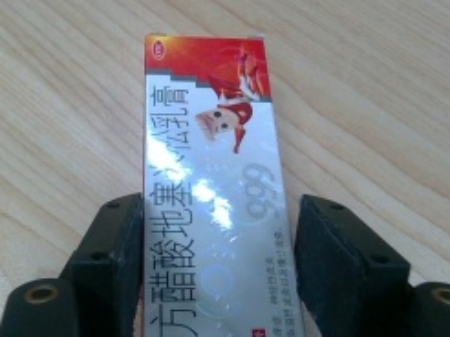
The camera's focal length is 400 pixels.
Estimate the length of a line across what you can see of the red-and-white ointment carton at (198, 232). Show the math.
Physical span ≈ 3.2 cm
Opposite edges: (145, 232), (289, 232)
Span in pixels = 289 - 145 = 144 px
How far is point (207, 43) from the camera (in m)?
0.11
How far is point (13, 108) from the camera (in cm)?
14.6
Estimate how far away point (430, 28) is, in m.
0.17
